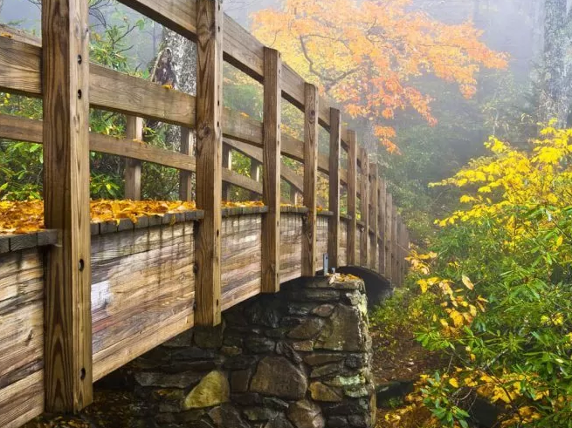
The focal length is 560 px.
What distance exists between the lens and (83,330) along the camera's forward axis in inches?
80.9

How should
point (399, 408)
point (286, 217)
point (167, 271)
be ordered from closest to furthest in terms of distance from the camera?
point (167, 271) < point (286, 217) < point (399, 408)

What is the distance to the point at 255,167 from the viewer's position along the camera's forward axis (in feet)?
23.5

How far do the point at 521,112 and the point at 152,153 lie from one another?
50.1 ft

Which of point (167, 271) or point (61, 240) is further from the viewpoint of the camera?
point (167, 271)

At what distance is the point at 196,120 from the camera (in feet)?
9.96

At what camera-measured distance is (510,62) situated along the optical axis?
28.0 metres

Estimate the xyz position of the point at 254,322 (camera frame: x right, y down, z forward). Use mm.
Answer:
(-303, 1033, 5436)

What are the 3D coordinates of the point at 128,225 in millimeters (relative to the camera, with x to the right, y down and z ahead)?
(-664, 47, 2369)

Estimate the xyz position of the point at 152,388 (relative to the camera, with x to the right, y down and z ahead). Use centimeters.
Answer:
(-122, 158, 521)

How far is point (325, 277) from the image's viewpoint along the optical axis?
5789mm

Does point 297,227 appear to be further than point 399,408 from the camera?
No

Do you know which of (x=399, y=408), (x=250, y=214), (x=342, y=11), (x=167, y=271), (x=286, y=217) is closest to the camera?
(x=167, y=271)

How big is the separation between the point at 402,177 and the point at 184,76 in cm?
1214

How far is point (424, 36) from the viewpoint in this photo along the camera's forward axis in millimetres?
17824

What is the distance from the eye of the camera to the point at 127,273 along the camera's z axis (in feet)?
8.13

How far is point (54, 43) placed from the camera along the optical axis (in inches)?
73.4

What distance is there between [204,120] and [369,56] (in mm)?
14464

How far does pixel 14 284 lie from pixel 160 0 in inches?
56.0

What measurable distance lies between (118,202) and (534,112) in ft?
48.3

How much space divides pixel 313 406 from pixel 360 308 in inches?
41.7

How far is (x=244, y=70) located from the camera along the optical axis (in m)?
3.86

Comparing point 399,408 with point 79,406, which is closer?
point 79,406
